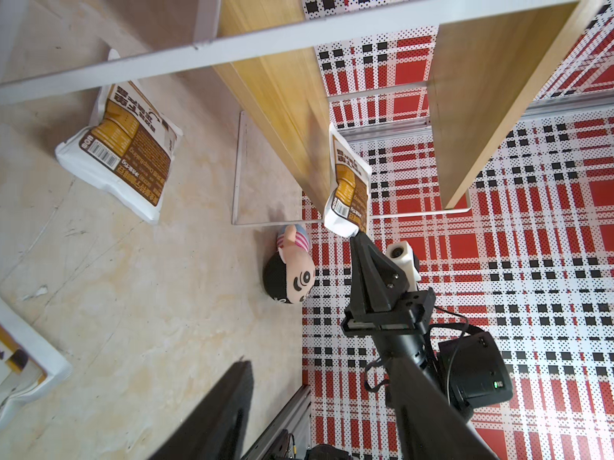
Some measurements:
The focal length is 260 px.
| true distance the surface at <131, 410> to the surface at <408, 240> | 28.4 inches. |
| true distance the surface at <99, 182> to the surface at <121, 224> | 1.9 inches. |
| true distance the surface at <407, 215> to the surface at <346, 429> | 23.8 inches. |
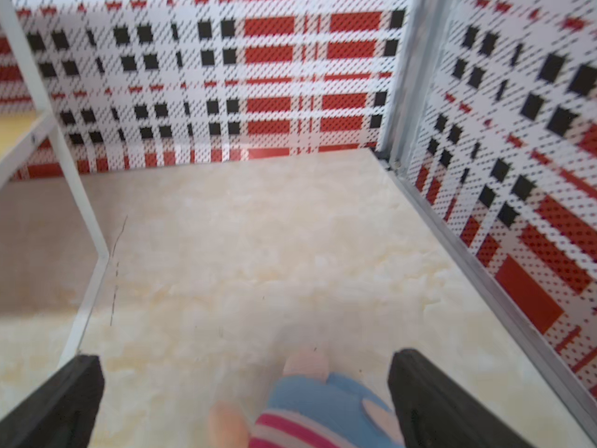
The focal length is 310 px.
| true distance the surface at <164, 133> to the surface at <76, 291> | 10.6 inches. |
| true distance the surface at <398, 257> to the surface at <194, 441> | 9.9 inches. |
| true distance the surface at <216, 64> to the surface at <346, 24> | 7.3 inches. |
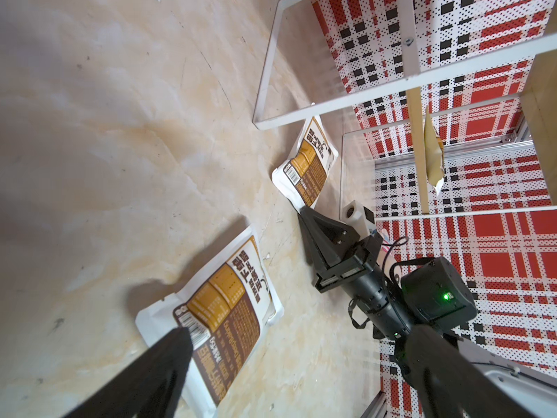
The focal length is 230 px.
| true distance the surface at <554, 252> to the surface at <182, 131> | 37.1 inches. |
| true distance the surface at <58, 186> to the surface at <103, 354> | 3.3 inches. |
| true distance the surface at <137, 53> to the surface at <495, 202> | 37.5 inches. |
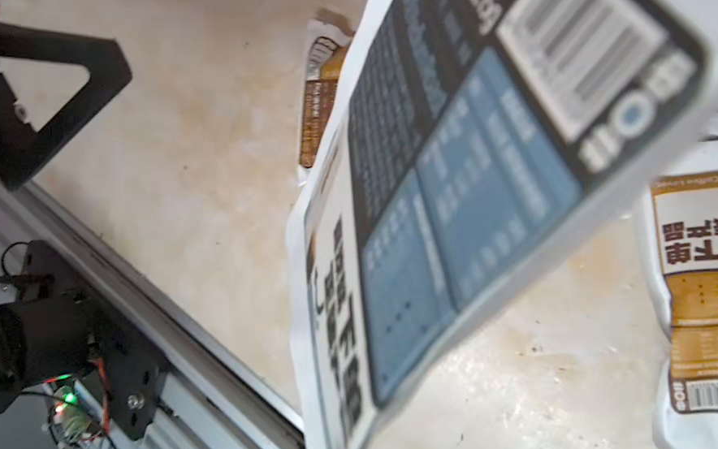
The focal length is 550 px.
| true distance the surface at <166, 374> to the surface at <332, 305> | 13.9 inches. |
| true distance the surface at <192, 102> to the surface at <685, 273> | 12.6 inches. |
| true distance the surface at <695, 244> to the surface at <68, 114> | 10.0 inches. |
